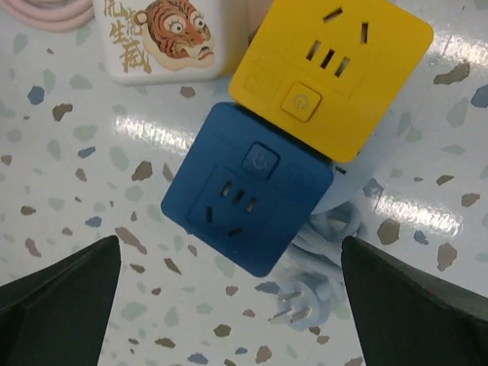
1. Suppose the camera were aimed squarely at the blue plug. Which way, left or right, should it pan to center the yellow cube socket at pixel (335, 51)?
Right
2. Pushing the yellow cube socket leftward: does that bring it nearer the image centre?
Yes
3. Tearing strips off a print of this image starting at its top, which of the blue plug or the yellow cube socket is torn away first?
The yellow cube socket
